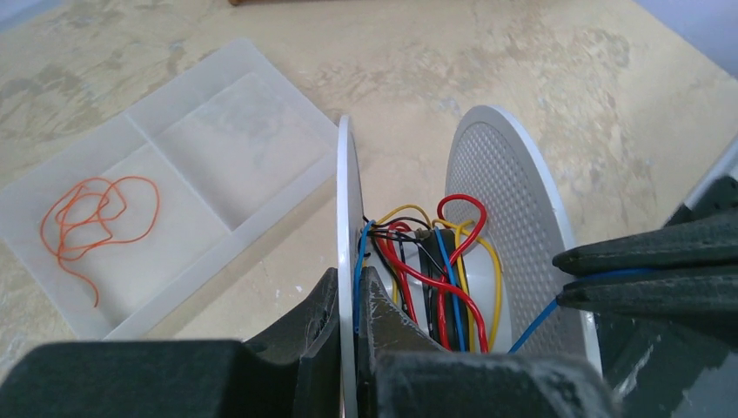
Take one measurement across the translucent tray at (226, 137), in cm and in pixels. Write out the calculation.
Actual size ≈ 28.9 cm
Edge pixels: (41, 286), (297, 90)
Apparent size = √((297 − 41)² + (286 − 90)²) = 322 px
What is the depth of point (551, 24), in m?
0.52
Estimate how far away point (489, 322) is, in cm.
15.1
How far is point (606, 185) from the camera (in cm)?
45.0
